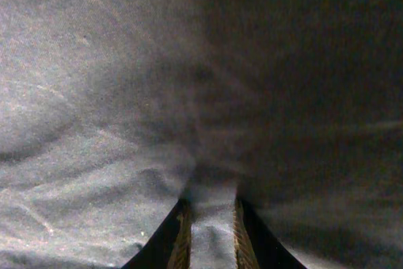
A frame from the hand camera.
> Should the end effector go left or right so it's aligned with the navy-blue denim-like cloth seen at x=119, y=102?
Left
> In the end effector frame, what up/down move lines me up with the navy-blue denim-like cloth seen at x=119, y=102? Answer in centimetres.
Up 4.2 cm
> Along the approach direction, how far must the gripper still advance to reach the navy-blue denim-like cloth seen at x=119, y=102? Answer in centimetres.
0.9 cm
